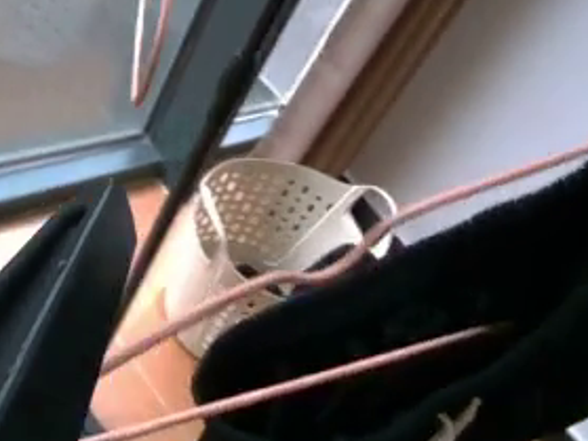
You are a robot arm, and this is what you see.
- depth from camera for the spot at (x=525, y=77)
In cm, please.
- Roughly 157.8cm.
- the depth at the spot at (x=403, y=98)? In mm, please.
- 1796mm, roughly.
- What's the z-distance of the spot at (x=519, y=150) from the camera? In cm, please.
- Approximately 164.0cm.
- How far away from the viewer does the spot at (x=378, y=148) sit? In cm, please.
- It's roughly 189.8cm from the lens.
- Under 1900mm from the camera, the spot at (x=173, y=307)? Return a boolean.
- true
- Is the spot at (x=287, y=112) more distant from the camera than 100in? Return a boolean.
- false
